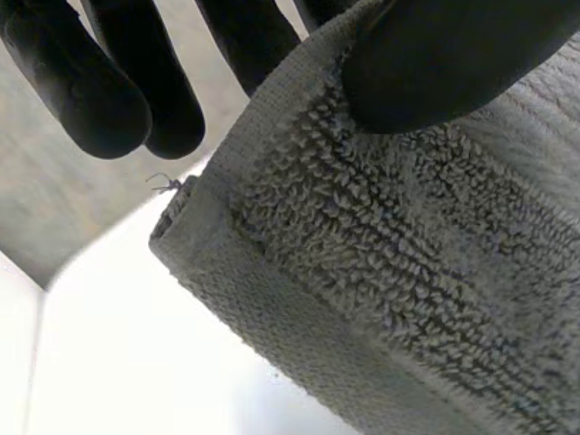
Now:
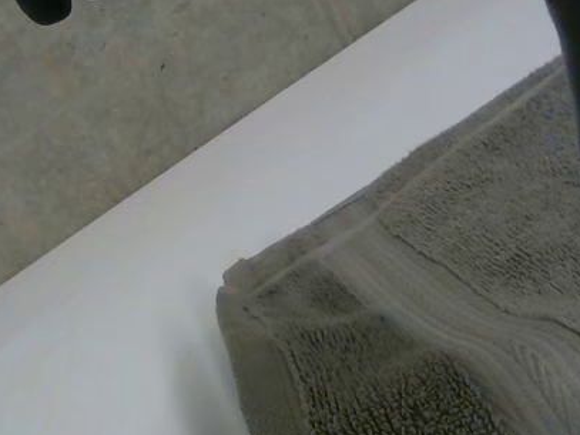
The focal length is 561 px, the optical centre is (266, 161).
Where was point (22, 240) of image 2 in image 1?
[109, 200]
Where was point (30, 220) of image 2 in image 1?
[116, 181]
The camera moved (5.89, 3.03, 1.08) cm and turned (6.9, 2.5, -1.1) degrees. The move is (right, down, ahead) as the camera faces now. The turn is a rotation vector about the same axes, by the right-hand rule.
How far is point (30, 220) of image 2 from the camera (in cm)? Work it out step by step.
Match in image 1: (116, 181)
Lens distortion: small
With the camera's turn undone = (116, 181) rotated by (-6.9, -2.5, 1.1) degrees = (87, 247)
Shift in x = 87 - 30 = 57 px
Pixels from centre = 87 - 266 = -179 px
Depth = (focal length * move right - pixels from centre * move ahead) / shift = (561 * 5.89 - (-179) * 1.08) / 57 = (3304.29 - (-193.32)) / 57 = 3497.61 / 57 = 61.4 cm
